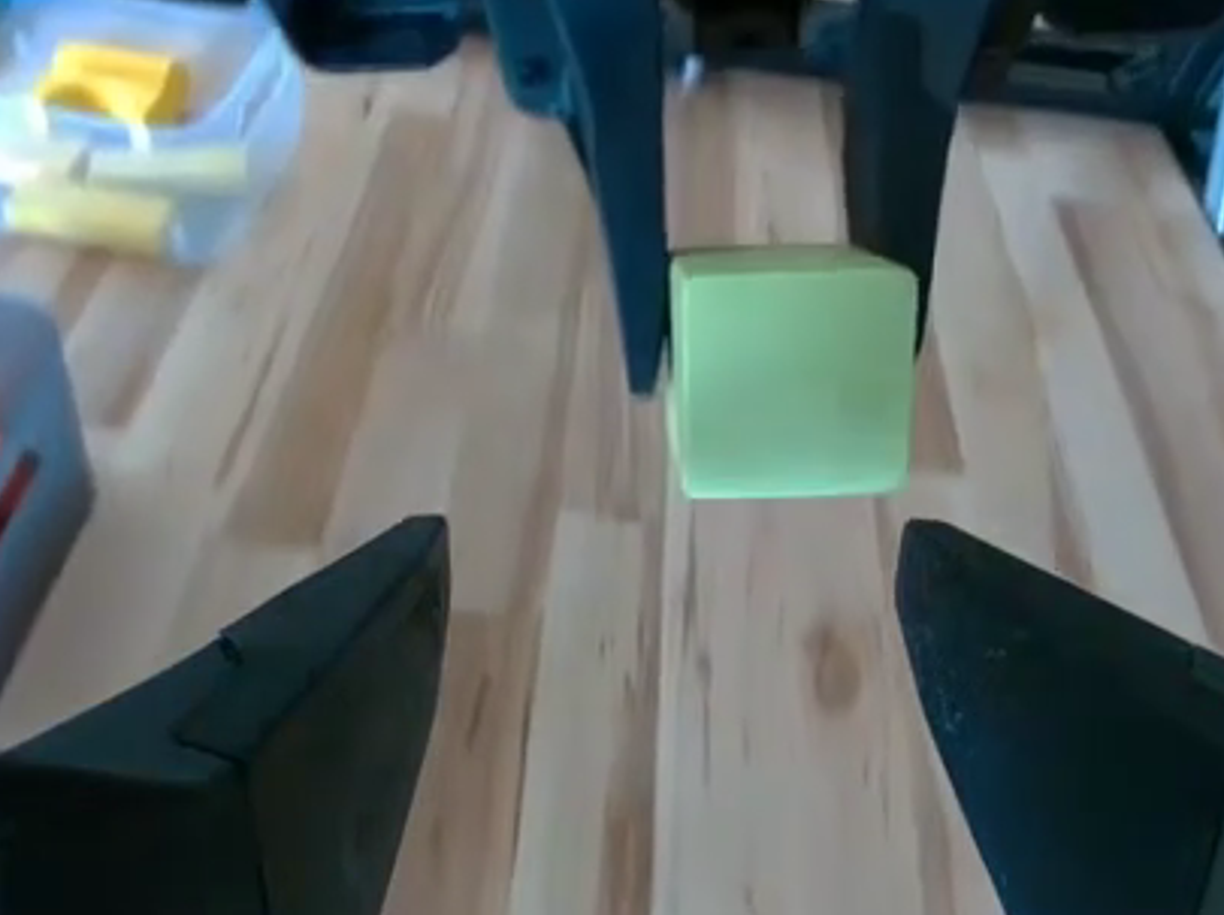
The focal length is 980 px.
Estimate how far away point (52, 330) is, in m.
0.323
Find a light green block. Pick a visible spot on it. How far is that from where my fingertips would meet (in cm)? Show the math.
Where the fingertips would meet: pixel (693, 569), depth: about 11.0 cm
Light green block: pixel (793, 315), depth: about 10.3 cm
Ahead = object depth - fingertip depth = 10.3 - 11.0 = -0.7 cm
Right of the fingertips: about 1.0 cm
Down from the fingertips: about -2.8 cm
Straight-line distance = sqrt(ahead^2 + right^2 + down^2) = sqrt((-0.7)^2 + 1.0^2 + (-2.8)^2) = 3.1 cm
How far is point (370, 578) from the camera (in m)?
0.087
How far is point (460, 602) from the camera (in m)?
0.362
